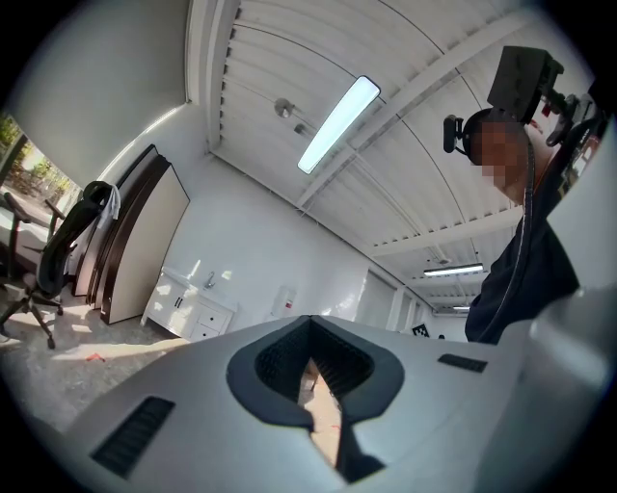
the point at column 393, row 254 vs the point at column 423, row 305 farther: point at column 423, row 305
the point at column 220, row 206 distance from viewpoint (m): 2.2
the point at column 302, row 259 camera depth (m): 2.7
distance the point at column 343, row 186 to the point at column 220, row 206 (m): 2.1
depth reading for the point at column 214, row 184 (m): 2.2
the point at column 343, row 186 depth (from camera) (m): 2.2
